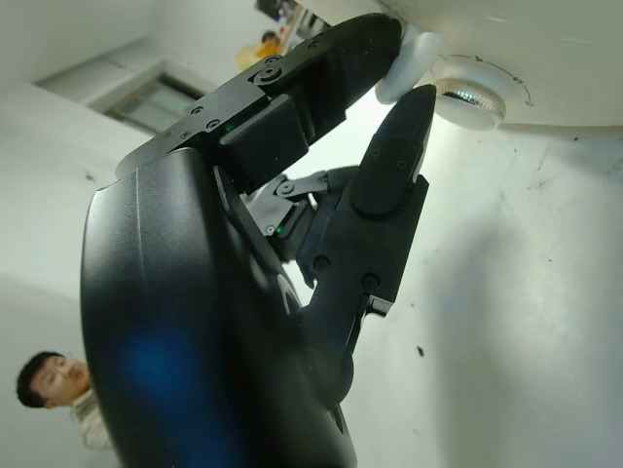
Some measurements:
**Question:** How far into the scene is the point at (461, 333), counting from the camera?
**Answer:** The depth is 0.092 metres.

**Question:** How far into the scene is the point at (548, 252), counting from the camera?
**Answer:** The depth is 0.078 metres.

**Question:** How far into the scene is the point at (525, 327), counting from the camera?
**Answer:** The depth is 0.078 metres.

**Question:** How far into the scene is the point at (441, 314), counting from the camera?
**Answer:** The depth is 0.099 metres.

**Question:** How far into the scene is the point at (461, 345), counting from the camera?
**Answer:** The depth is 0.091 metres.

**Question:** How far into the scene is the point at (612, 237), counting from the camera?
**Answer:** The depth is 0.067 metres.

